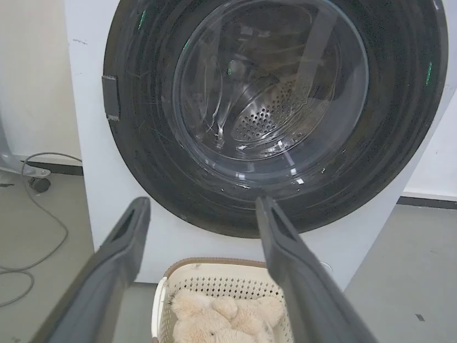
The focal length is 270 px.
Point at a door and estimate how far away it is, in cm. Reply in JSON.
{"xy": [145, 141], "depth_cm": 43.6}
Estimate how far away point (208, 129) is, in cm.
50.3
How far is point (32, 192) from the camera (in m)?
0.984
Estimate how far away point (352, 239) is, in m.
0.586
